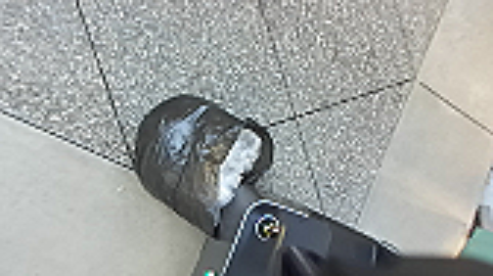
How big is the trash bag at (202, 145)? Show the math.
True size ≈ 27.1 cm
Edges: (162, 198), (227, 115)
Size in pixels = √((227 − 162)² + (198 − 115)²) = 105 px
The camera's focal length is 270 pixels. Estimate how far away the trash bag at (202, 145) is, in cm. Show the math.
Distance from the camera = focal length × true size / size in pixels = 270 × 27.1 / 105 = 69.7 cm
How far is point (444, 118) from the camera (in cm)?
117.9
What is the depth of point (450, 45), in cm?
119.1
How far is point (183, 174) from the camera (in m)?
0.655
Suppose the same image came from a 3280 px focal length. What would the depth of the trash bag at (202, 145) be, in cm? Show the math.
Distance from the camera = focal length × true size / size in pixels = 3280 × 27.1 / 105 = 846.6 cm
